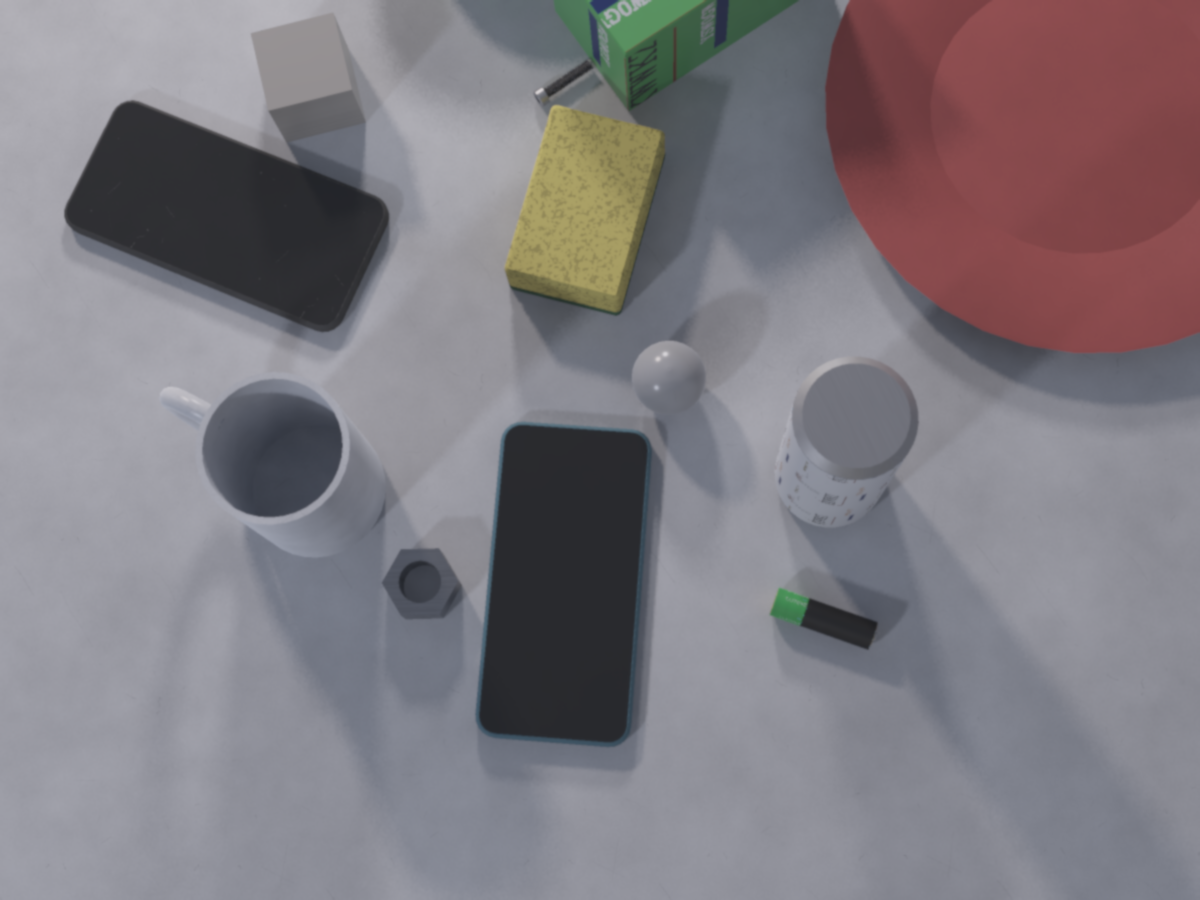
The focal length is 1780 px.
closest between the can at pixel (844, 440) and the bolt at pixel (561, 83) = can
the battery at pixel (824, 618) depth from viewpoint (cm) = 84.5
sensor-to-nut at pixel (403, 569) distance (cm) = 85.6
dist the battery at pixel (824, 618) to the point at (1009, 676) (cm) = 9.4
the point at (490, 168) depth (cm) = 91.2
